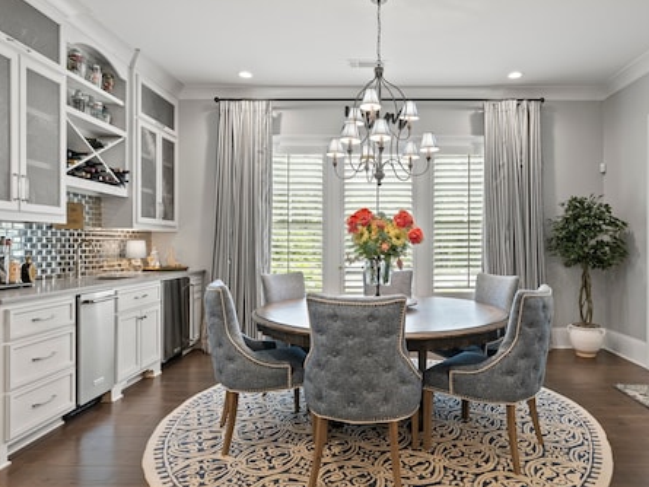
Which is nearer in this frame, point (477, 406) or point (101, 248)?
point (477, 406)

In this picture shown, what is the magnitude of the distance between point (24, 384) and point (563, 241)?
456 centimetres

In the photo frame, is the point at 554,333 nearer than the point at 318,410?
No

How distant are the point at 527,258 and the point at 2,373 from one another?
450 centimetres

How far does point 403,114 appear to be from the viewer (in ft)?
10.8

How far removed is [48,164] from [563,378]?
4300mm

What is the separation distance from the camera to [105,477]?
263cm

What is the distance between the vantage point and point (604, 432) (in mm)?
2947

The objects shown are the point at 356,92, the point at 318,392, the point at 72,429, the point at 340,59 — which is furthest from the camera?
the point at 356,92

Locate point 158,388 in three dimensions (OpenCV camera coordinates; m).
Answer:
(-1.34, 1.19, 4.22)

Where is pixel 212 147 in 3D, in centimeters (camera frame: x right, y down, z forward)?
(-121, -105, 568)

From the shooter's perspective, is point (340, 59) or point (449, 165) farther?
point (449, 165)

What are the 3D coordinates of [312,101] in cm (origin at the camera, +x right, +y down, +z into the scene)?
(-11, -155, 553)

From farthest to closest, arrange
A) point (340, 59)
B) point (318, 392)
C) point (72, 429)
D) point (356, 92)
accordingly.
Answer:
point (356, 92) → point (340, 59) → point (72, 429) → point (318, 392)

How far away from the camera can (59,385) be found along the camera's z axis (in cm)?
328

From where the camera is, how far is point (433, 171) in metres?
5.46

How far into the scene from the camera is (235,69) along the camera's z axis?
504 centimetres

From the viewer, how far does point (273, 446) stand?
2.90m

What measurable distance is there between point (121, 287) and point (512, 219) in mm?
3767

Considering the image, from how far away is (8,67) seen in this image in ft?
10.5

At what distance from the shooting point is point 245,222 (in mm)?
5398

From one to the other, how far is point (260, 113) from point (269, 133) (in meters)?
0.23

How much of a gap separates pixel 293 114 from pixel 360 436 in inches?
146
